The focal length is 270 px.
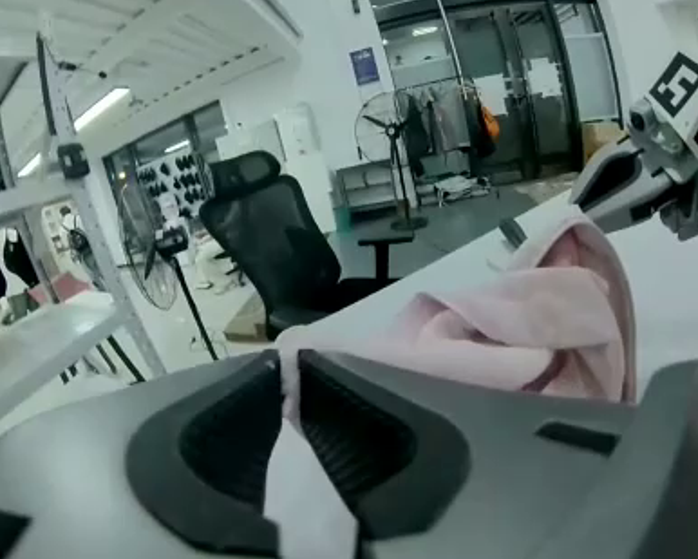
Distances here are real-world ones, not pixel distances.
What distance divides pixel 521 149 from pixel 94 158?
22.831ft

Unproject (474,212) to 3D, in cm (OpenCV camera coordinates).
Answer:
(138.7, -67.6, 290.5)

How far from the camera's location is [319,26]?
2.480 metres

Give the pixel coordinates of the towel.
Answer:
[519, 321]

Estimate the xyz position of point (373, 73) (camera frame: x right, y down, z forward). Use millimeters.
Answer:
(416, -2441, 2761)

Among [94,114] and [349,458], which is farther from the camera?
[94,114]

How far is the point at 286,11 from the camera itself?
1.917 meters

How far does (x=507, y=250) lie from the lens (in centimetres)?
58.4

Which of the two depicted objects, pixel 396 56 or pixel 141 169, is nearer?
pixel 396 56

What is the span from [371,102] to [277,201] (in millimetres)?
2615

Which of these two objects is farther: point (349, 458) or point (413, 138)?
point (413, 138)

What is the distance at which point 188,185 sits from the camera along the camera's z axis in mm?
3834

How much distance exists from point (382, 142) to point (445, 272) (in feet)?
9.441

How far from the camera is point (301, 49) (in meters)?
2.626

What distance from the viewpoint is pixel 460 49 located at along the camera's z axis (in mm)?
2717

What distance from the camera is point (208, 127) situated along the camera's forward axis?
341.3cm

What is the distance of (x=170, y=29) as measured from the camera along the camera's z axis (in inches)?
57.85

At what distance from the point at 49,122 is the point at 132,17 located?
201.5 centimetres
